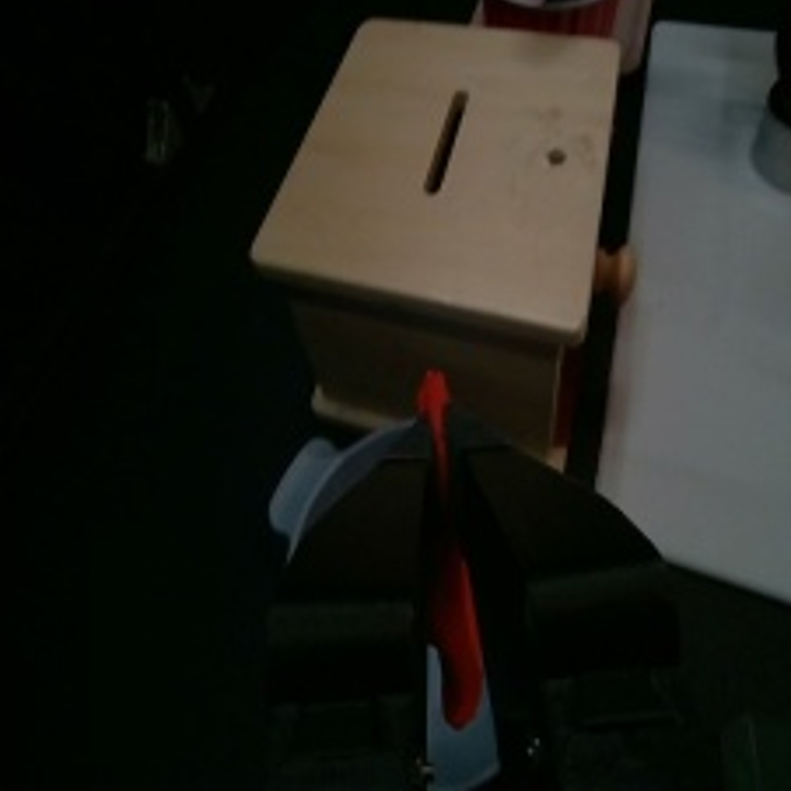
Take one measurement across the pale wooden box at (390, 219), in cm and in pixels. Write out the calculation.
Actual size ≈ 15.5 cm
Edges: (276, 200), (593, 253)
Size in pixels = √((593 - 276)² + (253 - 200)²) = 321 px
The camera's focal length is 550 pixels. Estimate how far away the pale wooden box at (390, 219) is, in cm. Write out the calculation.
Distance from the camera = focal length · actual size / size in pixels = 550 · 15.5 / 321 = 26.6 cm
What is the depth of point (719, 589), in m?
0.280
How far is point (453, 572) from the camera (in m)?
0.118
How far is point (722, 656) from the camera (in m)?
0.266
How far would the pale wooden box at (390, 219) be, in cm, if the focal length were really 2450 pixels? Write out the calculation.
Distance from the camera = focal length · actual size / size in pixels = 2450 · 15.5 / 321 = 118.3 cm
